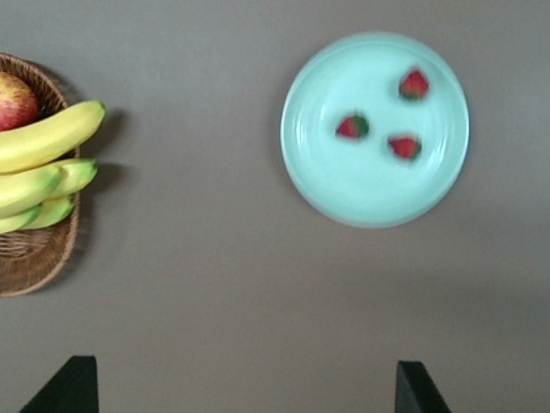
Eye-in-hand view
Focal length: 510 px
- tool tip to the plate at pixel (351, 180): 41.6 centimeters
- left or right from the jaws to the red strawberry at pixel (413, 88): right
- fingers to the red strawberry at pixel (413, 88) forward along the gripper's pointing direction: 38.3 centimeters
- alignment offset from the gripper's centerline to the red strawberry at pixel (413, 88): 15.0 centimeters right, then 14.2 centimeters up
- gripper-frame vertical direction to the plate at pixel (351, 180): up
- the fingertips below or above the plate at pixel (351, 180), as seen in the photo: below
